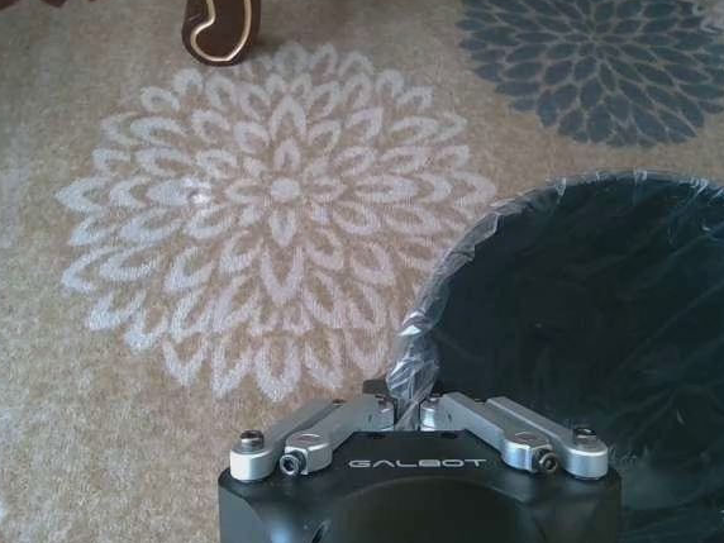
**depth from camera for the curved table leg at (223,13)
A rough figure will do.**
55 centimetres

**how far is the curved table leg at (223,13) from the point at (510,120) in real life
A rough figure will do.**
35 centimetres

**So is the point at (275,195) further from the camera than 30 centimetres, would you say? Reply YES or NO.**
YES

